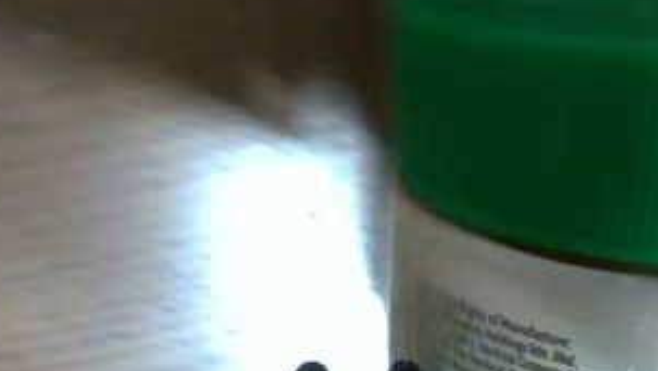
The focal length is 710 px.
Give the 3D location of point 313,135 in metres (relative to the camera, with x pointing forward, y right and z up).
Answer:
(0.130, -0.003, 0.009)

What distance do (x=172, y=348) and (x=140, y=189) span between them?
3.6 centimetres

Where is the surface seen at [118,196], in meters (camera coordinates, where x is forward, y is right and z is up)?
(0.133, -0.039, -0.002)

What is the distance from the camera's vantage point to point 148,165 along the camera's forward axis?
131 mm

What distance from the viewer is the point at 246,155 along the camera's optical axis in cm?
13.1

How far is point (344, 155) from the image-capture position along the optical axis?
0.433 ft

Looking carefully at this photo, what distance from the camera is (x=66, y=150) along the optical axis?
12.9cm

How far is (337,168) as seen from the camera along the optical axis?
0.133 meters

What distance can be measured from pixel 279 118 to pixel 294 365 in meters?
0.055

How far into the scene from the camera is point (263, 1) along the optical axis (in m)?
0.119

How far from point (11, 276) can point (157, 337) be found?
0.030 m

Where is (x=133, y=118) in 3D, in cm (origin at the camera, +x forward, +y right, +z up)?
(12.7, -3.5, 1.2)

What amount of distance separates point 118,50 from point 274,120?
30 mm

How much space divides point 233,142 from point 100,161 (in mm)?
24

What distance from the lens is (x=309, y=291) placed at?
0.471 feet

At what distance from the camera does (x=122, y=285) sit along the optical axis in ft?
0.462

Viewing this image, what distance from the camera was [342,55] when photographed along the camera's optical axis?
4.88 inches
